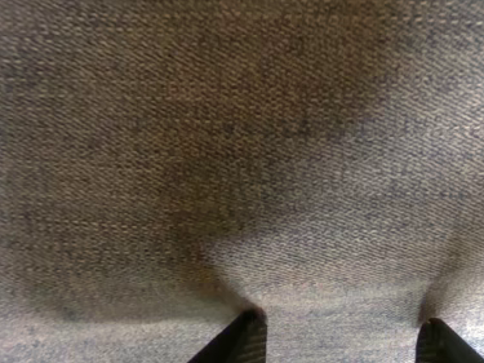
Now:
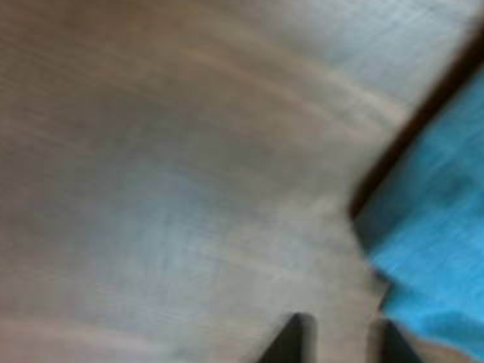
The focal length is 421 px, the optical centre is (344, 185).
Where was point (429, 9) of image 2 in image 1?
out of view
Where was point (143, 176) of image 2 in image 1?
out of view
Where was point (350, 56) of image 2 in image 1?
out of view
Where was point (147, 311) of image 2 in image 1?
out of view
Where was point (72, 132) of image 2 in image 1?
out of view
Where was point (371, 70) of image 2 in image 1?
out of view
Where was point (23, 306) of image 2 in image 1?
out of view
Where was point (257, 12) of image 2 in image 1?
out of view
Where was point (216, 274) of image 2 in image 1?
out of view
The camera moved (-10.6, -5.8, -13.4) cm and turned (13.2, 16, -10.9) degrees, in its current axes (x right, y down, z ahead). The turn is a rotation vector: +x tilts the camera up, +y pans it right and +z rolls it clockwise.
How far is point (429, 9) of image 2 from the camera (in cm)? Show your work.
Match in image 1: out of view, so can't triangulate
Estimated depth ≈ 16.6 cm
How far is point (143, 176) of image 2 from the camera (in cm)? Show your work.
Match in image 1: out of view, so can't triangulate
Estimated depth ≈ 17.6 cm
